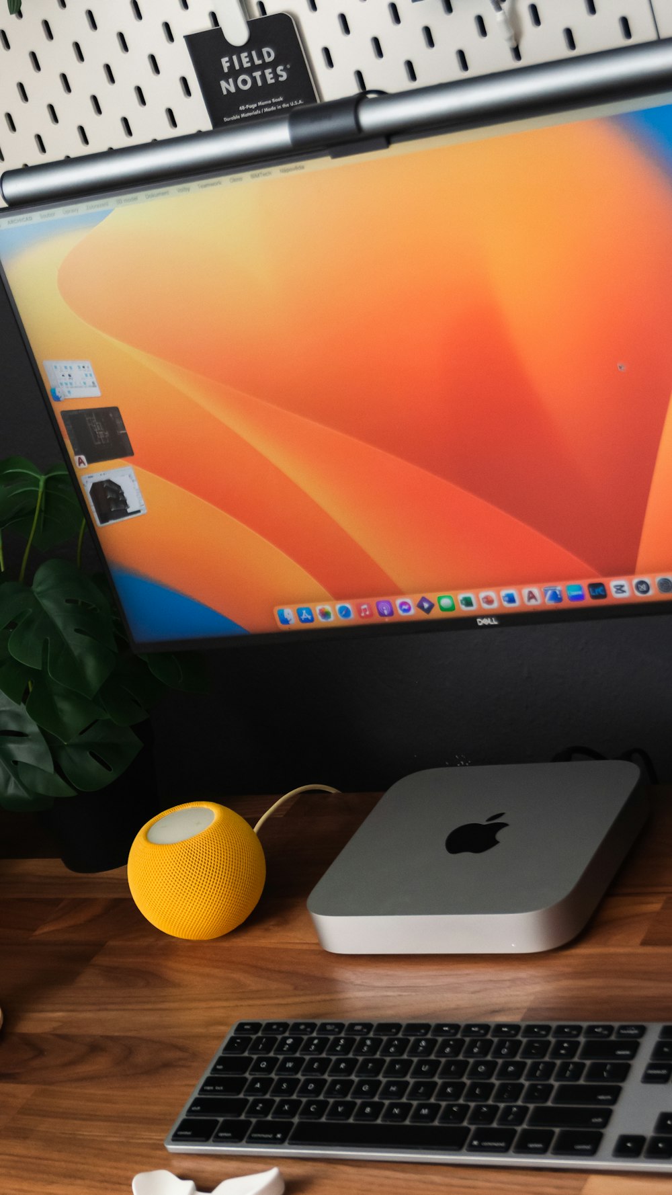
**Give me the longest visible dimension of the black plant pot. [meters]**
0.11

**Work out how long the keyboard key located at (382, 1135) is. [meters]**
0.11

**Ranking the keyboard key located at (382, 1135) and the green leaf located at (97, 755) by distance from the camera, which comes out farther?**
green leaf

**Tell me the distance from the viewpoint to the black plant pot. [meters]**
1.40

